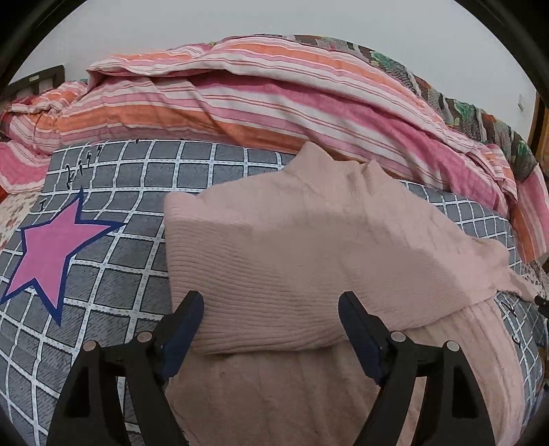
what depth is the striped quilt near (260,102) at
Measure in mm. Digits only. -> 242
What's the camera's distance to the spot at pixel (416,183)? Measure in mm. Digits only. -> 298
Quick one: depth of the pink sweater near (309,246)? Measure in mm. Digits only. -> 178
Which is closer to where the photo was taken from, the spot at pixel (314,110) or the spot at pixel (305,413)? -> spot at pixel (305,413)
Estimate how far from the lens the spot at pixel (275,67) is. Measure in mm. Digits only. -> 213
